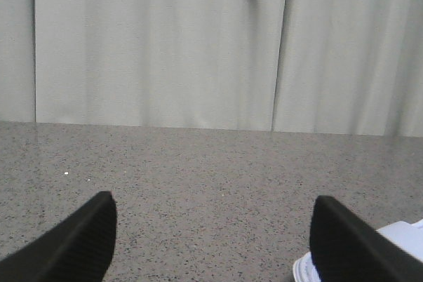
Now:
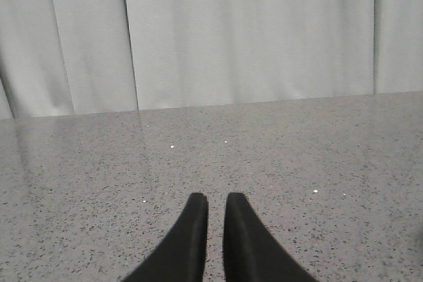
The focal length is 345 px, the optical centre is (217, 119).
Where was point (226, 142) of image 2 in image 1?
[125, 172]
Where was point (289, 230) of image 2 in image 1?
[169, 280]
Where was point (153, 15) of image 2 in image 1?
[65, 26]
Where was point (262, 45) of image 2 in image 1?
[176, 72]
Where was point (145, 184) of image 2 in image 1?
[28, 218]
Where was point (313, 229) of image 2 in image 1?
[192, 278]
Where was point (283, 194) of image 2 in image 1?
[171, 238]
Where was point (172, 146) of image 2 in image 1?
[66, 172]
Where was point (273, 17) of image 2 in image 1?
[190, 48]
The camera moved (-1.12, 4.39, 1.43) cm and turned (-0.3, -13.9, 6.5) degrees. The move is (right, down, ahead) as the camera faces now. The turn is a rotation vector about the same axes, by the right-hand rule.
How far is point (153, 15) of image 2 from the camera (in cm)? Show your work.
In image 1: (65, 26)
Lens distortion: small
Corrected for the turn = (65, 26) rotated by (0.3, 13.9, -6.5) degrees = (148, 43)
Shift in y = 43 - 15 = 28 px
Pixels from centre = 43 - 119 = -76 px
Depth = (focal length · move down - pixels from centre · move ahead) / shift = (345 · 4.39 - (-76) · 1.43) / 28 = (1514.55 - (-108.68)) / 28 = 1623.23 / 28 = 58.0 cm
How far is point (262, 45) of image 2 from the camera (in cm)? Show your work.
In image 1: (176, 72)
Lens distortion: small
Corrected for the turn = (176, 72) rotated by (0.3, 13.9, -6.5) degrees = (255, 70)
Shift in y = 70 - 45 = 25 px
Pixels from centre = 70 - 119 = -49 px
Depth = (focal length · move down - pixels from centre · move ahead) / shift = (345 · 4.39 - (-49) · 1.43) / 25 = (1514.55 - (-70.07)) / 25 = 1584.62 / 25 = 63.4 cm
